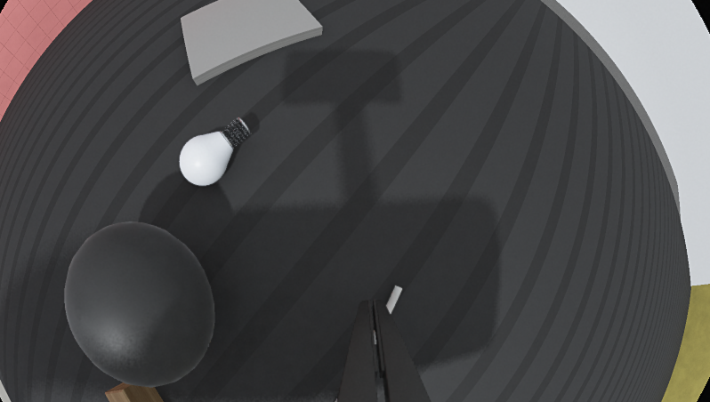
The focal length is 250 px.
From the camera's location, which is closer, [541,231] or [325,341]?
[325,341]

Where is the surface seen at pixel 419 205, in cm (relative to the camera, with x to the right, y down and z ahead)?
(3.3, 0.2, 12.6)

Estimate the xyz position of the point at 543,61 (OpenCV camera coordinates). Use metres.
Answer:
(0.205, -0.152, 0.185)

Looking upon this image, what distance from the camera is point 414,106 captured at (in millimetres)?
140

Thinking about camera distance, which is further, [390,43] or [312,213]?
[390,43]

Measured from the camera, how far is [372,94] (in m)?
0.138

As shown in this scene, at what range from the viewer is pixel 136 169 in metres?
0.109

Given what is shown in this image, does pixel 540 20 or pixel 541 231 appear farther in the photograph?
pixel 540 20

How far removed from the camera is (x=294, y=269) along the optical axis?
110mm

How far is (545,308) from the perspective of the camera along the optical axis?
122mm

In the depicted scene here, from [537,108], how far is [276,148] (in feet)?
0.679

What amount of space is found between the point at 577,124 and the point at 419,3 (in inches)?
7.65

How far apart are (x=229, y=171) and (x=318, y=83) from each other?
7.2 cm

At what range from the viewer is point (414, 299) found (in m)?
0.114

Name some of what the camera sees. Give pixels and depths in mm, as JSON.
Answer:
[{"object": "block", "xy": [146, 394], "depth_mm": 70}, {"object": "bulb", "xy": [211, 153], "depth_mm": 96}, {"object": "tile", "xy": [243, 30], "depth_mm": 132}, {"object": "ball", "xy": [139, 304], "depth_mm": 47}]

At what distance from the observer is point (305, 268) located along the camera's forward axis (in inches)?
4.37

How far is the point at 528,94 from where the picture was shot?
163 mm

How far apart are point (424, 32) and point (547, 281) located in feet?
0.672
